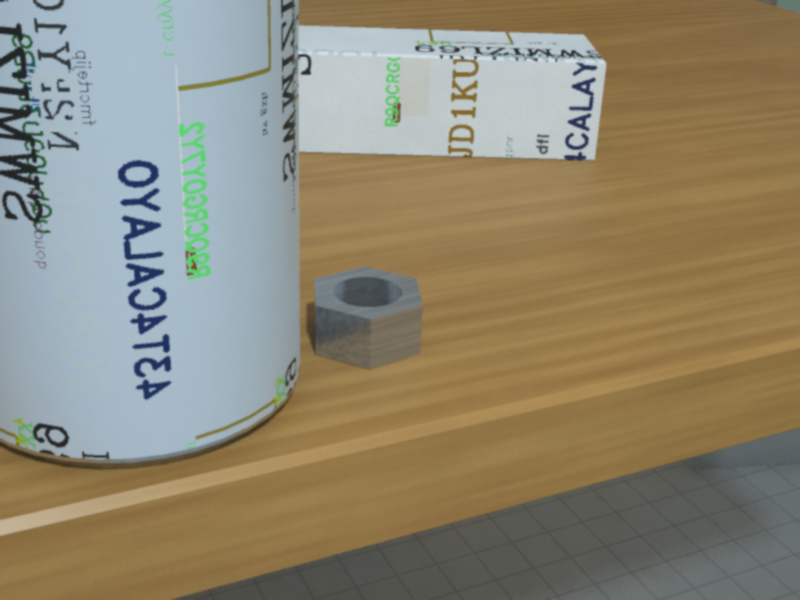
Operator: Checking: how far is the nut located at 367,326 from my camera right now in m? No need to be exact. Just the number.
Robot: 0.25
Operator: Checking: how far is the spot at pixel 533,110 from my camera right now in m? No need to be exact. Just the number.
Robot: 0.39
Operator: Checking: how far is the spot at pixel 212,69 from my camera right now in m? No need to be exact. Just the number.
Robot: 0.19
Operator: Checking: how far is the spot at pixel 228,58 from my camera right now in m? No need to be exact. Just the number.
Robot: 0.19
Operator: Checking: how far is the spot at pixel 47,162 from my camera right now in m? No need to be exact. Just the number.
Robot: 0.19
